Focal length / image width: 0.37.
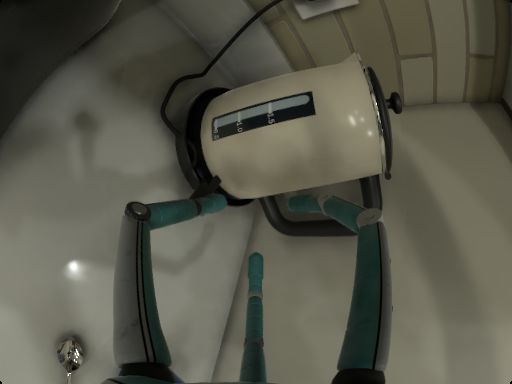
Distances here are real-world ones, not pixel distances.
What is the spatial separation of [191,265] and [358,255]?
0.685 feet

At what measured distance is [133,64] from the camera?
15.8cm

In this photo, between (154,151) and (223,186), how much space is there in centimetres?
9.2

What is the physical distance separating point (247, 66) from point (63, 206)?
0.32 meters

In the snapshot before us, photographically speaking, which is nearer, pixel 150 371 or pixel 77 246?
pixel 150 371

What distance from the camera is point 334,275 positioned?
218 mm

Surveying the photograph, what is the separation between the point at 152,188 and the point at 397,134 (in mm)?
364

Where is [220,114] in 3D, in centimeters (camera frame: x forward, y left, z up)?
(19.2, 3.8, 8.3)

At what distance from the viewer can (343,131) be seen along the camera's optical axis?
0.14m

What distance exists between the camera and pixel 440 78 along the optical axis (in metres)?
0.17

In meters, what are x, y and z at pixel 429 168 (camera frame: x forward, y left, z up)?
(0.195, -0.250, 0.034)

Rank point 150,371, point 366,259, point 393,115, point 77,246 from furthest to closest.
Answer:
point 393,115 → point 77,246 → point 366,259 → point 150,371

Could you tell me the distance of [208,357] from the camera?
8.52 inches

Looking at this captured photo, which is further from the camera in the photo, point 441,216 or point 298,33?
point 298,33

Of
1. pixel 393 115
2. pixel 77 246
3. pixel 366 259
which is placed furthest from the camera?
pixel 393 115

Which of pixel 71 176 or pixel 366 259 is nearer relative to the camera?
pixel 366 259

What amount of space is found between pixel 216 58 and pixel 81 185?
22.7 centimetres

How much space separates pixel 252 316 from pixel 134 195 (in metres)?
0.16

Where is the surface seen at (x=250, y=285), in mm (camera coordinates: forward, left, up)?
(162, 5, -86)

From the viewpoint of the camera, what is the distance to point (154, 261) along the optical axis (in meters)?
0.18

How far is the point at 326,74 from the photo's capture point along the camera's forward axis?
140 millimetres

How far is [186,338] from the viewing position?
195mm

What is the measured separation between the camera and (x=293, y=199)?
161 mm
